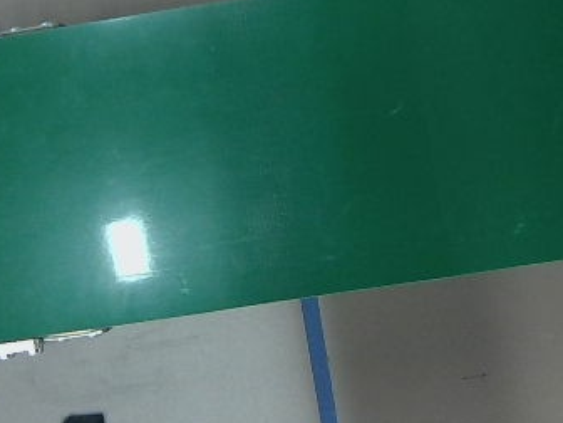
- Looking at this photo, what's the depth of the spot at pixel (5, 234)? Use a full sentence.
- From where the picture was taken, the spot at pixel (5, 234) is about 39.4 cm away.
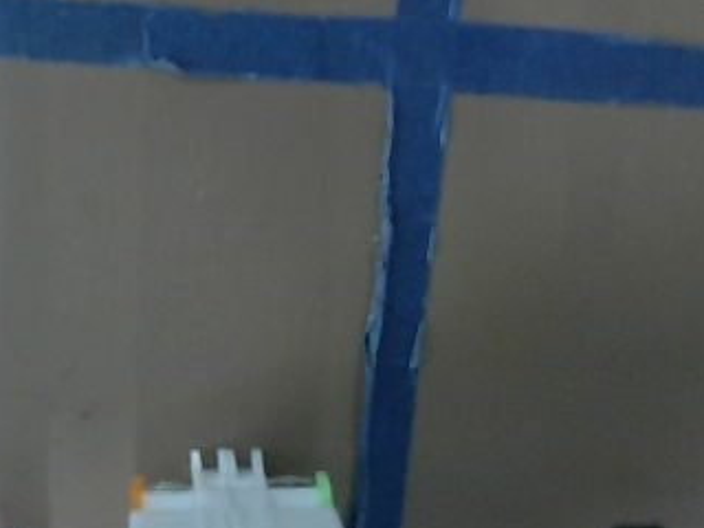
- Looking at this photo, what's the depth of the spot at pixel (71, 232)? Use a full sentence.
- From where the picture was taken, the spot at pixel (71, 232) is about 15.3 cm away.
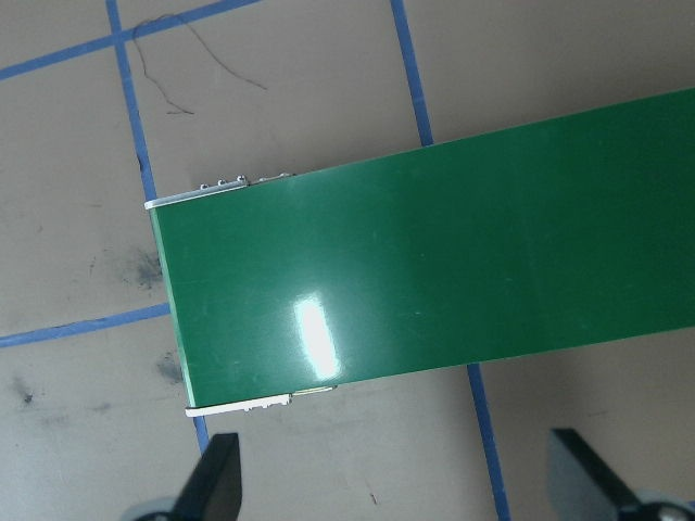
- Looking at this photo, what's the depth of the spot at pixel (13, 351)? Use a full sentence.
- From where the picture was taken, the spot at pixel (13, 351) is about 46.6 cm away.
